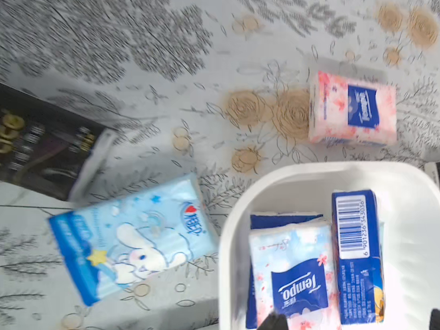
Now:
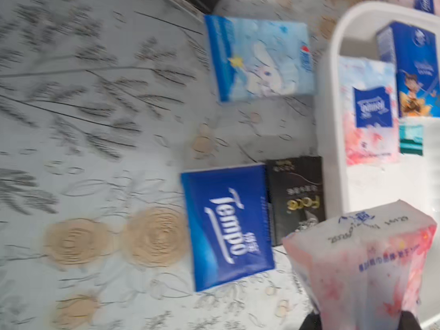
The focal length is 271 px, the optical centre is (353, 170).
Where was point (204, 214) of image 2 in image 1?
out of view
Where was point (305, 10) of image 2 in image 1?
[211, 147]
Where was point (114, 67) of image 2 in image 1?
out of view
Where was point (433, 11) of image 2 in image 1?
[377, 118]
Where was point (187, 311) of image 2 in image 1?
out of view
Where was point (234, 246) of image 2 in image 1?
out of view
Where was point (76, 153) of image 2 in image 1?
out of view
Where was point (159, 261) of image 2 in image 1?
out of view
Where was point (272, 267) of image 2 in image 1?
out of view
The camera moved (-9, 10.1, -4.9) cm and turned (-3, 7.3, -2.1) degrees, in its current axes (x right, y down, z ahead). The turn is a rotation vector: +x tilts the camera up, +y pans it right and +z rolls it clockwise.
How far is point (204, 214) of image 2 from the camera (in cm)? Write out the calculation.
Match in image 1: out of view, so can't triangulate
Depth ≈ 17.3 cm
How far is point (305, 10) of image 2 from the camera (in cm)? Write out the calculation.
Match in image 1: (211, 147)
Lens distortion: small, but non-square pixels can throw off triangulation
Depth ≈ 23.9 cm
